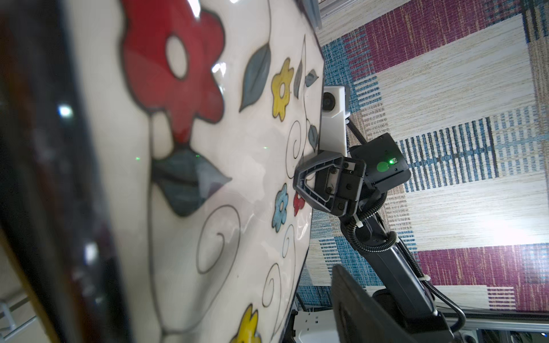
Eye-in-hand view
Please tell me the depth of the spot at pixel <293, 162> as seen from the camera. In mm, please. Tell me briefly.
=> Its depth is about 161 mm.
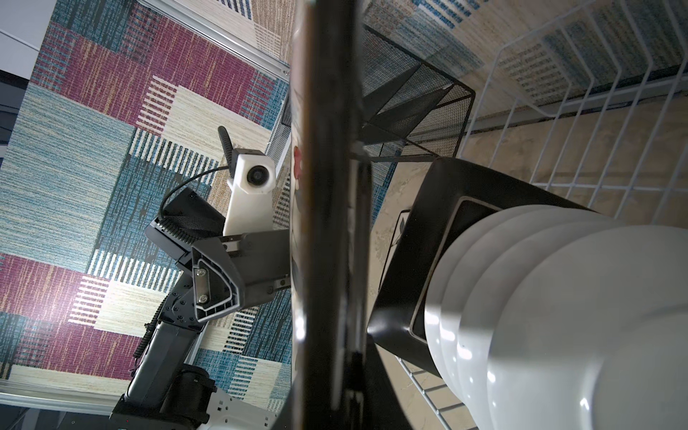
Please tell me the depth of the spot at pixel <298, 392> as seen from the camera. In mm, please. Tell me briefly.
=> Its depth is about 66 mm.
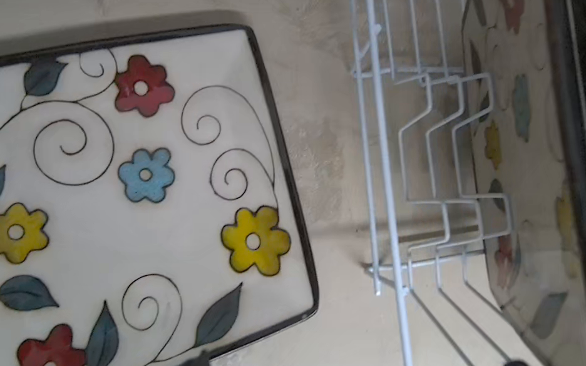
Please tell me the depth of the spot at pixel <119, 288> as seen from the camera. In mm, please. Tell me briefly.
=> Its depth is about 303 mm.
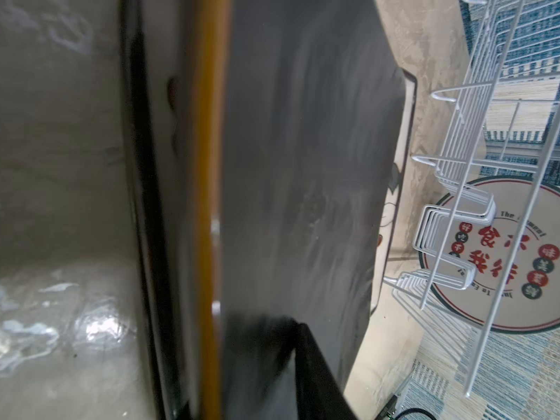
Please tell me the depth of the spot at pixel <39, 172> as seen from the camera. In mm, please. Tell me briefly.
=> Its depth is about 74 mm.
